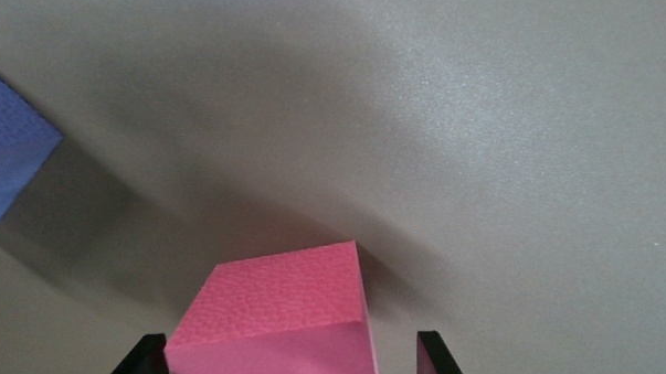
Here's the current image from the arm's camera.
**Question:** Moving a pointer leftward across the image, is the purple block seen at (11, 139) reached after the pink block seen at (271, 358)?
**Answer:** yes

**Question:** Would sliding the pink block seen at (271, 358) a little rightward in the image bring it nearer to the purple block seen at (11, 139)?
**Answer:** no

**Question:** If objects in the photo were listed from top to bottom, which of the pink block seen at (271, 358) or the purple block seen at (11, 139) would come later?
**Answer:** the pink block

